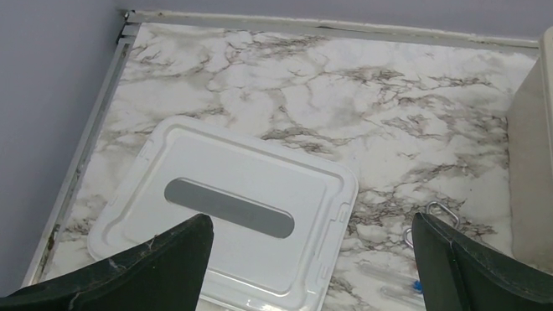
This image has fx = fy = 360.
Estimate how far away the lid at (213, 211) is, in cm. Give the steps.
Real span ≈ 28.7 cm
Edge pixels: (124, 179), (336, 255)
Span in pixels = √((336 - 124)² + (255 - 179)²) = 225 px
Distance = focal length · real span / span in pixels = 360 · 28.7 / 225 = 45.9 cm
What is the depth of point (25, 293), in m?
0.071
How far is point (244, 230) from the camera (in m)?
0.440
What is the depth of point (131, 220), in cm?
44.0
